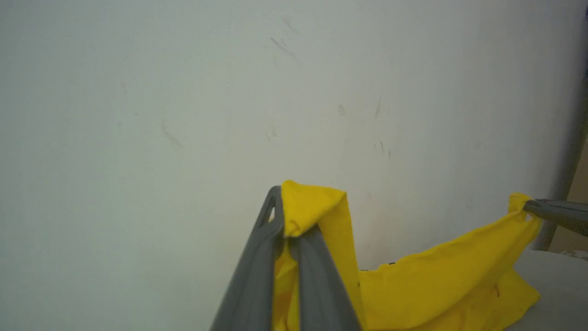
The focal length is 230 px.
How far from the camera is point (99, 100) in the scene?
7.49 inches

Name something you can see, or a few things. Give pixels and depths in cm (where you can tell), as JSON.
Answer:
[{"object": "grey worktop", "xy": [562, 285]}, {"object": "shirt", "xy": [436, 276], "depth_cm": 25.2}]

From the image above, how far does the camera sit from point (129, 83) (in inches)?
7.75

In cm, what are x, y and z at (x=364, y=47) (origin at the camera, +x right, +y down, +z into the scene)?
(9.0, -14.1, 28.6)

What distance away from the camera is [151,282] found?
231 millimetres

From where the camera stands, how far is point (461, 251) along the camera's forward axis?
26.4cm

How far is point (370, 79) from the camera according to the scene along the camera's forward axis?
297 mm

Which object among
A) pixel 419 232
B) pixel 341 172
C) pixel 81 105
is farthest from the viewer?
pixel 419 232

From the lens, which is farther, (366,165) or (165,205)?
(366,165)

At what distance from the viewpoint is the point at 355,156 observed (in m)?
0.31

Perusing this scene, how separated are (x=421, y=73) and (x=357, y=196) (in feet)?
0.67

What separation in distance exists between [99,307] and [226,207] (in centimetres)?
15.6

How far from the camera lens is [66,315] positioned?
8.06 inches

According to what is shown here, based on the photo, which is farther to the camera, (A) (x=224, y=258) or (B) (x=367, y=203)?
(B) (x=367, y=203)

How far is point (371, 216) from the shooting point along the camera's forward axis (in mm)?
337

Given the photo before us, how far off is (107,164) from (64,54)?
0.10m

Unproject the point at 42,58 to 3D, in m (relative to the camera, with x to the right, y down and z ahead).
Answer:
(-0.200, -0.080, 0.170)

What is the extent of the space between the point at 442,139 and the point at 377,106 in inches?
5.98
